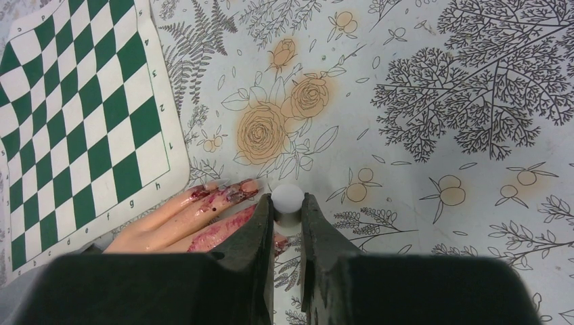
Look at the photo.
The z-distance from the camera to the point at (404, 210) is 15.1 cm.
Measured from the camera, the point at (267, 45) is 20.7 cm away.
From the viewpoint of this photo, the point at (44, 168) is 34.6 cm away.
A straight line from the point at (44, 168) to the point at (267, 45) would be 32.3 cm long.
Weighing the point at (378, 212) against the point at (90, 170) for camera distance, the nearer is the point at (378, 212).
